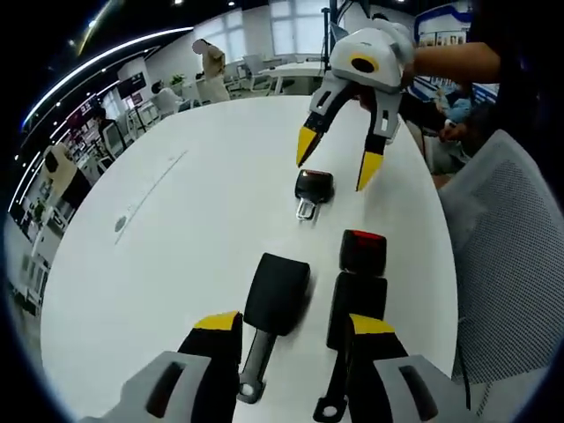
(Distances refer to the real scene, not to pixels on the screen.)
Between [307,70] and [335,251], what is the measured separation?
2.002 meters

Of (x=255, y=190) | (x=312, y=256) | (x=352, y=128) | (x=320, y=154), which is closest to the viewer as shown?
(x=312, y=256)

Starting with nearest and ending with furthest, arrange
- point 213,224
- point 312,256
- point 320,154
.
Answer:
point 312,256
point 213,224
point 320,154

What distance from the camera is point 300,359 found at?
147mm

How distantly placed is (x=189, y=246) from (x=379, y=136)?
0.914 feet

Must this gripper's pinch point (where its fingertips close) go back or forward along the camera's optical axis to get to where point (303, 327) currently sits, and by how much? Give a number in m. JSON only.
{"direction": "forward", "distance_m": 0.052}

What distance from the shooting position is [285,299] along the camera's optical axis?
0.160 m

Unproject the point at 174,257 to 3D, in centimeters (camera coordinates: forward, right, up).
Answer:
(22.2, -16.0, -4.5)

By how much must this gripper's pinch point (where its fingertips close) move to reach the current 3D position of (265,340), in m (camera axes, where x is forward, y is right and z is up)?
(0.039, -0.027, -0.053)

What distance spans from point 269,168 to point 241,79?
387.0 centimetres

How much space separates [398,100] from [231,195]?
27.1 cm

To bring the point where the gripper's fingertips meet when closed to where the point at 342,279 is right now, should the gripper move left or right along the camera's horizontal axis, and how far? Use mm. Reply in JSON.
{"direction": "right", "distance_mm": 46}

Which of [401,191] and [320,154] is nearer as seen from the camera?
[401,191]

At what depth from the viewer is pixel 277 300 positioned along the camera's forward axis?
15.9 centimetres

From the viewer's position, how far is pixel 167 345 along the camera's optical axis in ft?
0.498

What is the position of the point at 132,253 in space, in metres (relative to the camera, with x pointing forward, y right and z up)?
(0.230, -0.264, -0.047)

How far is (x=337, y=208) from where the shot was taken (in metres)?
0.251

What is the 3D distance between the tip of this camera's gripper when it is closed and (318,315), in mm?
72

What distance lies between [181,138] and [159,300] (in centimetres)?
48.0

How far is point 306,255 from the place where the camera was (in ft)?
0.702

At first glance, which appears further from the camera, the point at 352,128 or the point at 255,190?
the point at 352,128

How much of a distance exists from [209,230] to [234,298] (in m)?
0.105

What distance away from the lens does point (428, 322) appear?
0.487 feet

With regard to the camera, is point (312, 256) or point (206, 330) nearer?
point (206, 330)

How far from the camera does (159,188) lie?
1.046ft

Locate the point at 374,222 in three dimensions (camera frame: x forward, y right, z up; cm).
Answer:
(23.3, 11.3, 0.4)

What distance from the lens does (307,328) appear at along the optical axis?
6.55 inches
